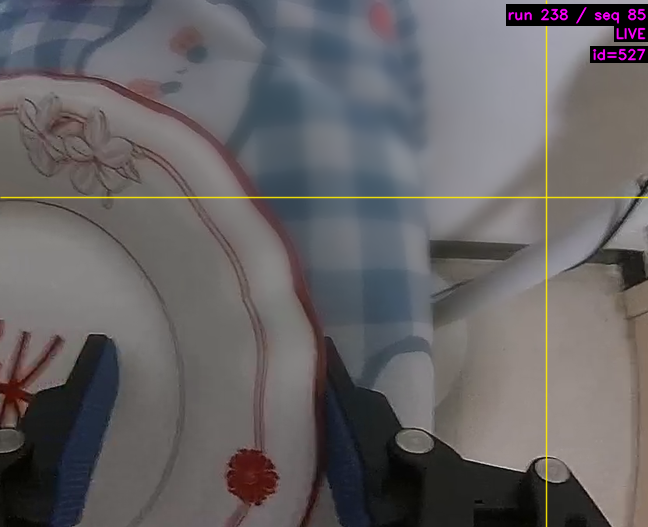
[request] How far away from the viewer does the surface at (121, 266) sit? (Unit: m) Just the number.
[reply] 0.123
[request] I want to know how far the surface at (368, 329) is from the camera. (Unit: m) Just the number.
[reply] 0.129
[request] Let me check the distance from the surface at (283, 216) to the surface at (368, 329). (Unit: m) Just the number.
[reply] 0.040
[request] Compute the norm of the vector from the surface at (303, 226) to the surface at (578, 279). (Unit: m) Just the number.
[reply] 1.065
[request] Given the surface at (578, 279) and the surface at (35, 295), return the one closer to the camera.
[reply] surface at (35, 295)
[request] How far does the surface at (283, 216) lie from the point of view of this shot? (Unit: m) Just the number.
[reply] 0.137
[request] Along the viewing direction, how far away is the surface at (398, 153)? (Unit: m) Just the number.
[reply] 0.154
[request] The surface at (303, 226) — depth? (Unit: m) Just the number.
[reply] 0.136
